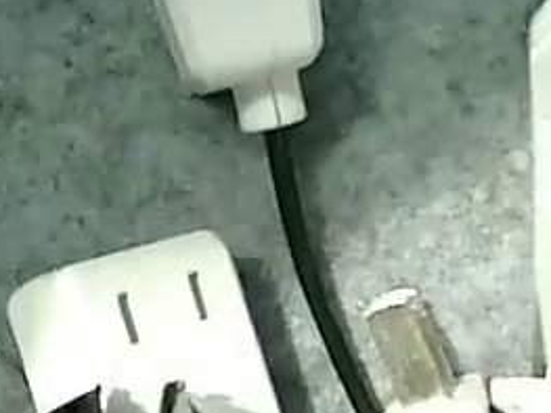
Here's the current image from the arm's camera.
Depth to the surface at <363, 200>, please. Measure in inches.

About 5.1 in.

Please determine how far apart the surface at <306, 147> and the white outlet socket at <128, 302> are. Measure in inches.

About 1.2 in.

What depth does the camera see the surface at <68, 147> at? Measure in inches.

About 5.1 in.

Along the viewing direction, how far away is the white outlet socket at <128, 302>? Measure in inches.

About 4.7 in.

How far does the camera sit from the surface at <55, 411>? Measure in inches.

About 4.6 in.

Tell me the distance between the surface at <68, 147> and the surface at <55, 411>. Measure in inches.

About 1.4 in.

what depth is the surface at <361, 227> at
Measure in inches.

About 5.1 in.

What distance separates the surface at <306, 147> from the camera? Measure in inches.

About 5.1 in.

